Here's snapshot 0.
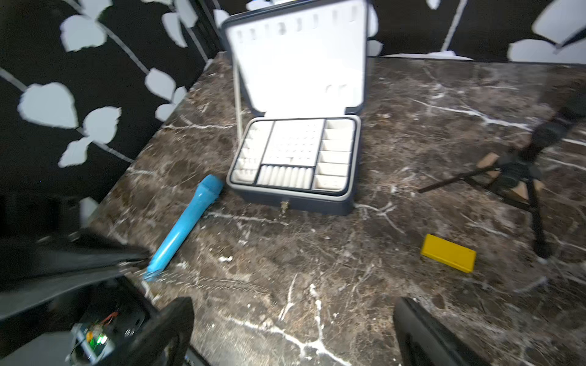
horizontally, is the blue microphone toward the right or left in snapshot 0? left
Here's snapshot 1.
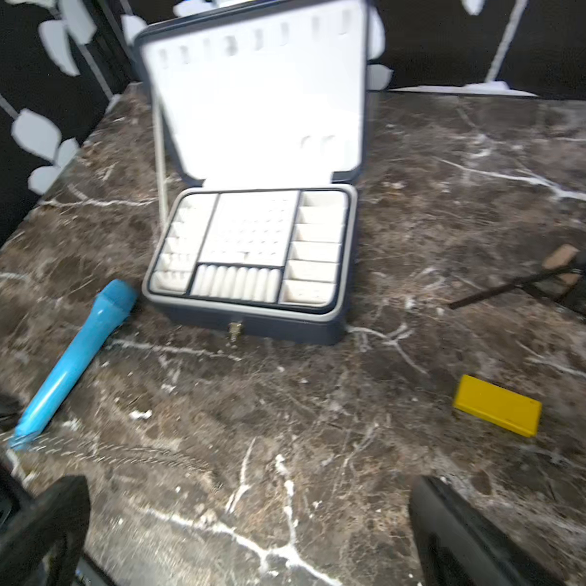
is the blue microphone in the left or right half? left
